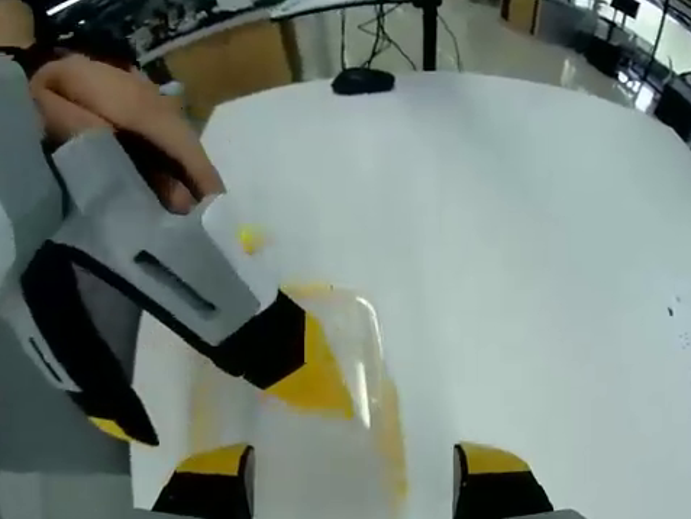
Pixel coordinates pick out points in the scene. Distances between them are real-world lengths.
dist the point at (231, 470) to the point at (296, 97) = 0.52 m
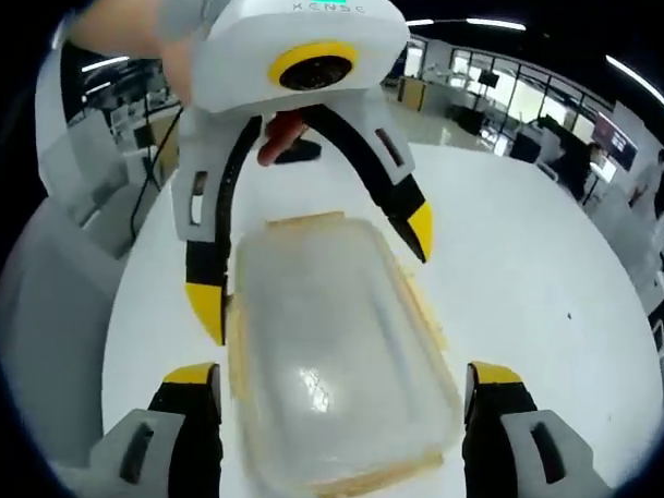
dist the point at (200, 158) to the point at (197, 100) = 0.04 m
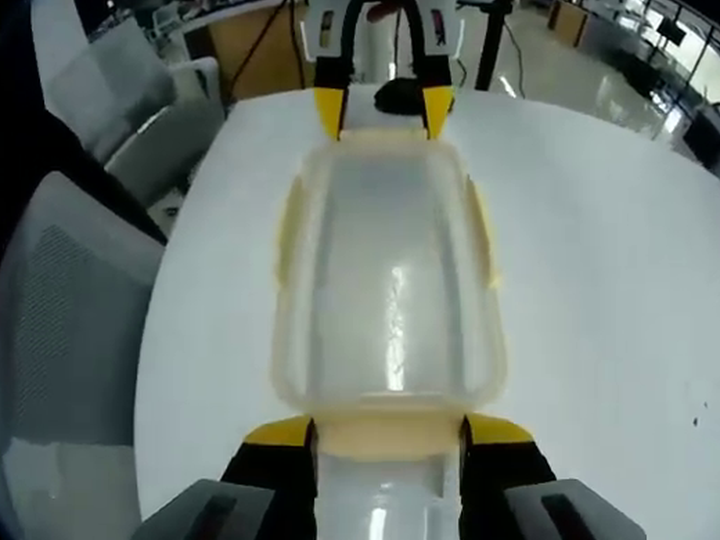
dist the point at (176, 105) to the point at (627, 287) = 1.49 m
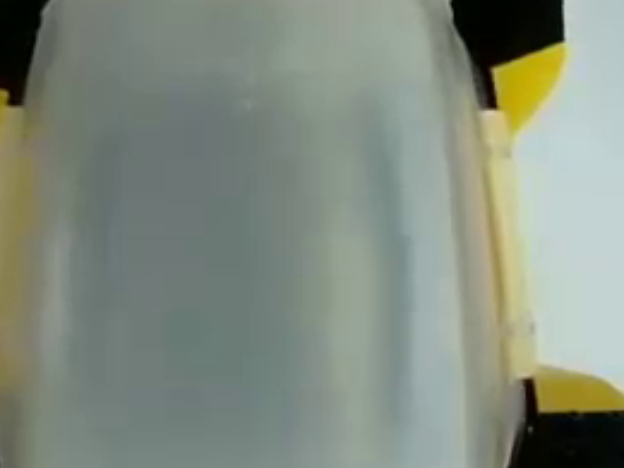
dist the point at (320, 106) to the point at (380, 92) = 0.02 m
